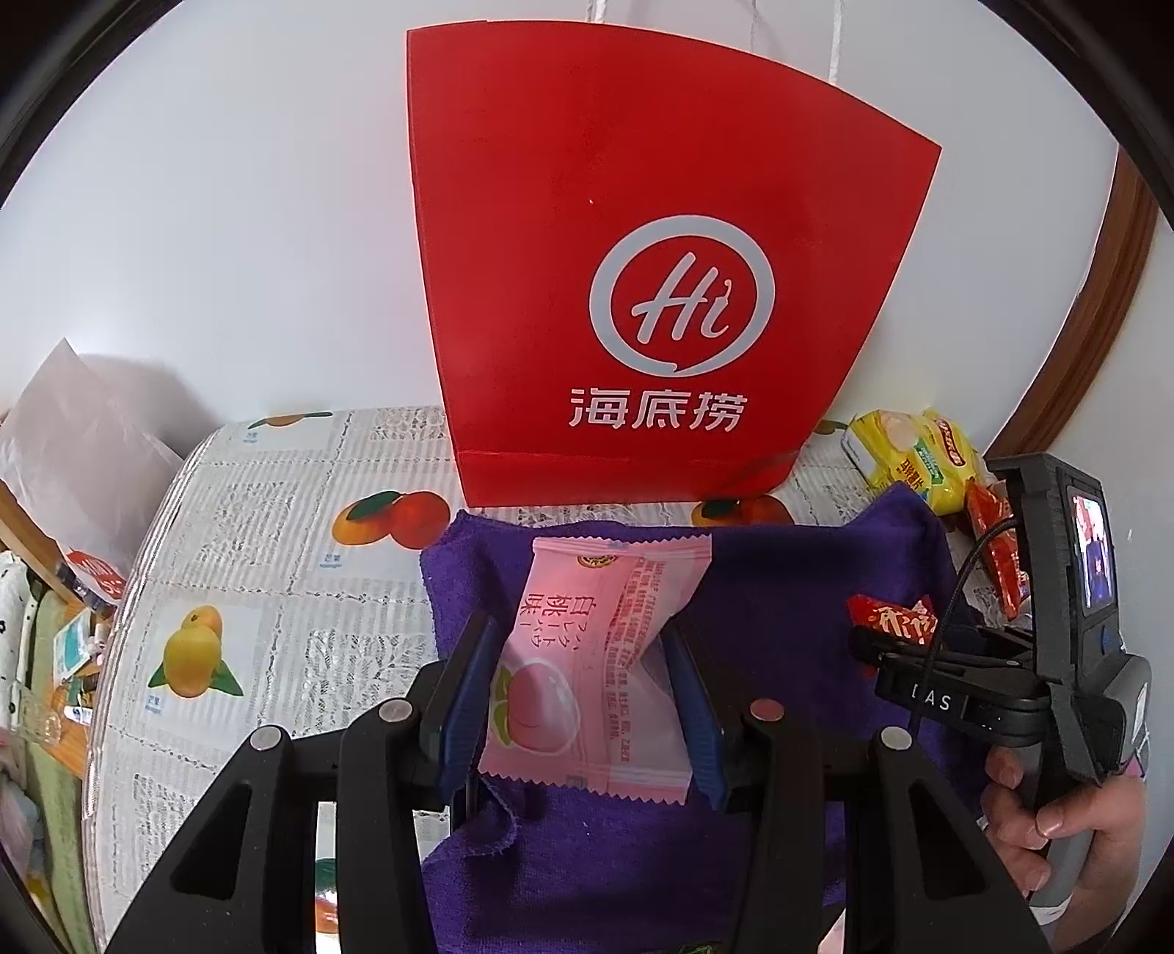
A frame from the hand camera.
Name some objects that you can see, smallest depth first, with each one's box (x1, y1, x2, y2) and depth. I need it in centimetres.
- purple towel: [421, 484, 982, 954]; 15.4 cm
- red paper bag: [407, 22, 939, 506]; 16.1 cm
- yellow snack packet: [842, 409, 985, 516]; 29.4 cm

